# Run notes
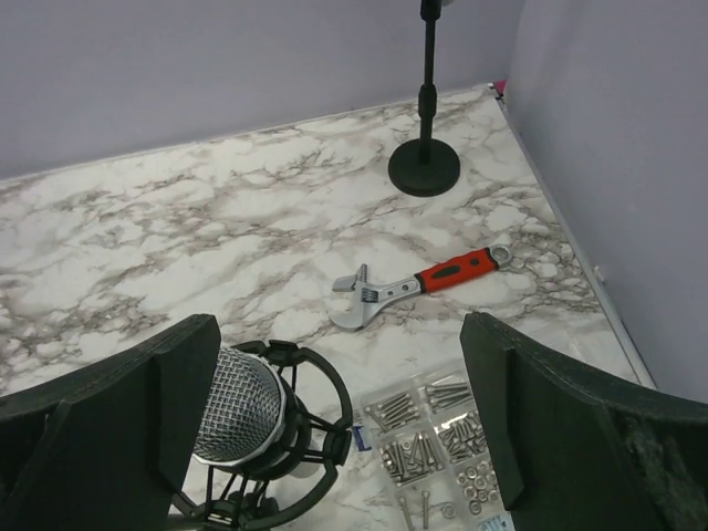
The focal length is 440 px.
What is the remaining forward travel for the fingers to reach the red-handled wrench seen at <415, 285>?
roughly 26.8 cm
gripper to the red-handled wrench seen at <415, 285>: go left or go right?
right
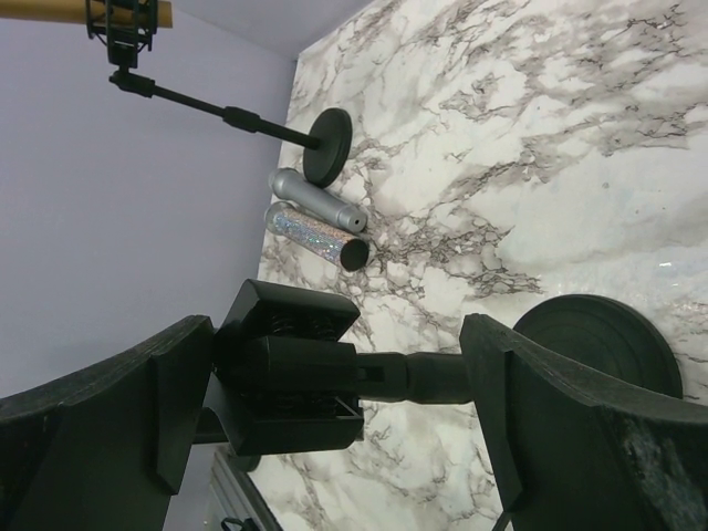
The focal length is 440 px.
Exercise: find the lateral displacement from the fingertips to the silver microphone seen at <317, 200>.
left: 4.0 cm
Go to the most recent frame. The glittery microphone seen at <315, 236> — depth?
roughly 52.2 cm
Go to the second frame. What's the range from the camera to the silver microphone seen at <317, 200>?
roughly 54.8 cm
